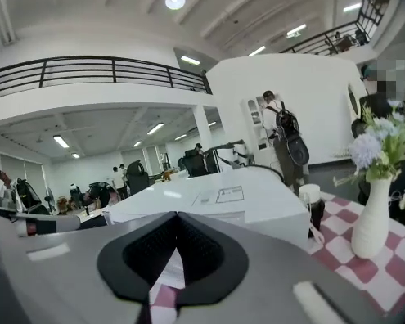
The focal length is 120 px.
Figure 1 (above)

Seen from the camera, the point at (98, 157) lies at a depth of 4.22 meters.
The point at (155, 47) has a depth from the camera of 2.64 meters.
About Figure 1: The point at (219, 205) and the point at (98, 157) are 6.06 meters apart.
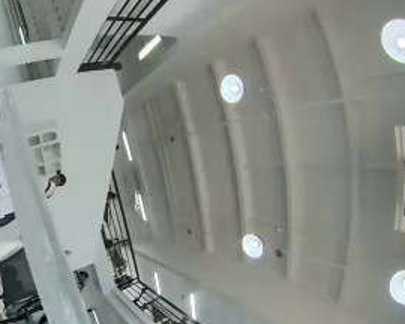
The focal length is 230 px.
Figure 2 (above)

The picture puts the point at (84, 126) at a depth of 4.02 meters.
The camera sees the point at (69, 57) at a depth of 3.62 meters.
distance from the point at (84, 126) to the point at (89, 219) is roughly 1.86 meters
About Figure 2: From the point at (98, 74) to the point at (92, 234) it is 3.42 meters.
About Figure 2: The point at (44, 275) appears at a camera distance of 0.06 meters.
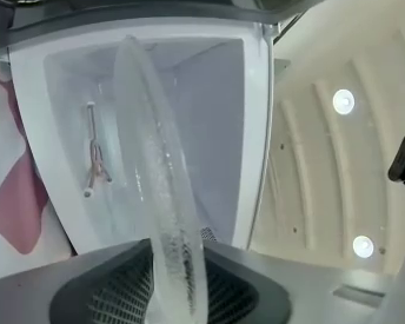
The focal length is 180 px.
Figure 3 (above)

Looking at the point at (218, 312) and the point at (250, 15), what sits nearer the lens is the point at (218, 312).
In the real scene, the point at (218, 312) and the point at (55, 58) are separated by 0.21 meters, point to point.
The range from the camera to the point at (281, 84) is 4.74 meters.
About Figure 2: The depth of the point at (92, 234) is 4.16 meters.
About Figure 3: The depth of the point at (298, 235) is 4.74 meters.
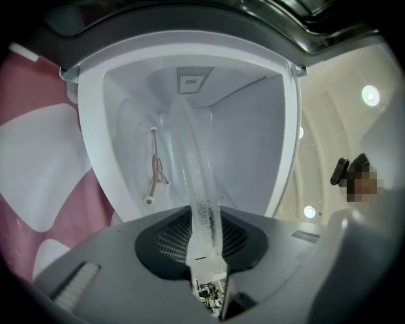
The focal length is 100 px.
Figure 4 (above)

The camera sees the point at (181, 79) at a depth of 0.14 meters.
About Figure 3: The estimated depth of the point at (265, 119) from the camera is 0.19 meters.
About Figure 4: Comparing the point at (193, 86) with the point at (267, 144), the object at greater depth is the point at (193, 86).
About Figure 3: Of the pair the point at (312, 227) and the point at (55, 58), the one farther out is the point at (312, 227).
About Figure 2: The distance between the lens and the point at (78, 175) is 3.87 meters.
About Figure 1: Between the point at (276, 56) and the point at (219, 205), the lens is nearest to the point at (219, 205).
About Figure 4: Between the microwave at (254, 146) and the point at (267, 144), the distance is 0.03 meters.
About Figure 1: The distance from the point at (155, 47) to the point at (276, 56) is 3.30 meters.
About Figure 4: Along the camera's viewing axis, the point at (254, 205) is 0.17 meters out.
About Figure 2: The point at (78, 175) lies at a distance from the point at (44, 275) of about 4.38 meters.
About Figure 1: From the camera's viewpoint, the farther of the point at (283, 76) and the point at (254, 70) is the point at (254, 70).
